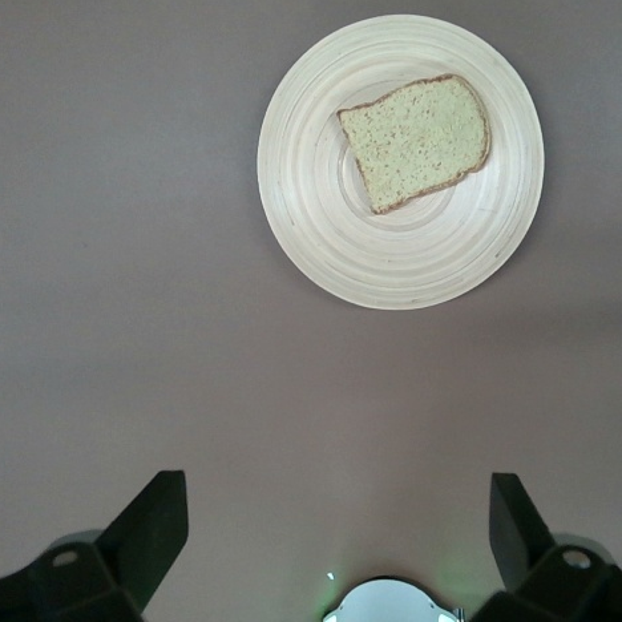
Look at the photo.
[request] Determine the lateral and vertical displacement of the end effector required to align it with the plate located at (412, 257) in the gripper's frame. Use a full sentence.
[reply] To line the gripper up with the plate located at (412, 257) in its own frame, it should move 5.6 cm to the right and 8.3 cm up.
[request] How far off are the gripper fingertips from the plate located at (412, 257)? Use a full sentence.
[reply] The gap from the gripper tips to the plate located at (412, 257) is around 43.8 cm.
